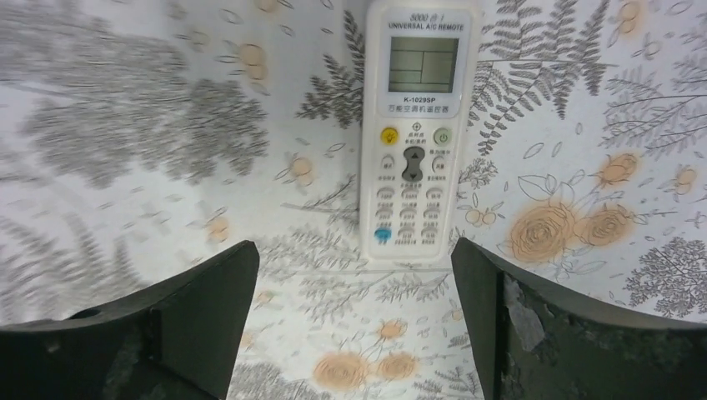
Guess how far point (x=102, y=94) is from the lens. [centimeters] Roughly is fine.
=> 17
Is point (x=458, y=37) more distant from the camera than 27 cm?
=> no
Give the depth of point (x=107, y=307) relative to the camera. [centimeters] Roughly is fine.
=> 8
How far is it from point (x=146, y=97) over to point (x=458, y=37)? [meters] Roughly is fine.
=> 0.15
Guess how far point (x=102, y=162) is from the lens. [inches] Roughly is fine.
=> 7
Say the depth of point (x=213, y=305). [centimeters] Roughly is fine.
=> 10
